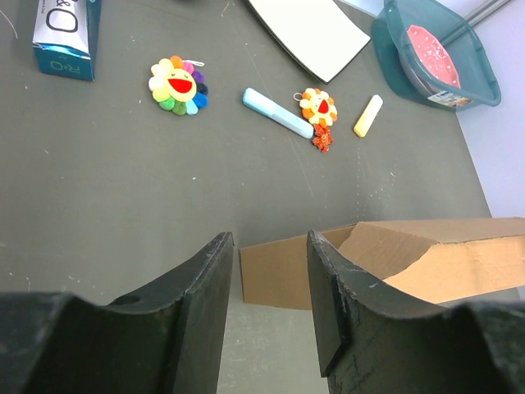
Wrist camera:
1. Which half of the photo would a careless crop have to discard to lose the box near (66, 26), right or left?
left
2. Tapping the box near (66, 26) on its left edge sends it which way, away from the centre or toward the centre of the image?
toward the centre
